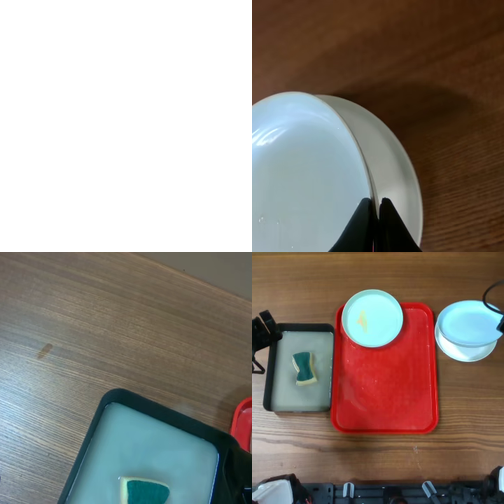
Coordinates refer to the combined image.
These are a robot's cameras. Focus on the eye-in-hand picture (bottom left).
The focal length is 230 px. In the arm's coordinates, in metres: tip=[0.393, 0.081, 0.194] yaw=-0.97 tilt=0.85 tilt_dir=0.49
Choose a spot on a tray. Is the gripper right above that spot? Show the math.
Tray: pixel (167, 441)
Going straight down, the gripper lands at: (89, 466)
Offset right in the picture ≈ 0.105 m
Offset up in the picture ≈ 0.033 m
Picture right, in the arm's axes = (cos(yaw), sin(yaw)) = (cos(-0.97), sin(-0.97)) = (0.565, -0.825)
Picture up, in the arm's axes = (-sin(yaw), cos(yaw)) = (0.825, 0.565)
Move = offset right × picture right + offset up × picture up = 0.105 × (0.565, -0.825) + 0.033 × (0.825, 0.565) = (0.087, -0.068) m
Goal = tip + move = (0.393, 0.081) + (0.087, -0.068) = (0.480, 0.013) m
Length of the move = √(0.087² + (-0.068)²) = 0.110 m
Lined up (within 0.02 m)? 0.110 ≥ 0.02, so no
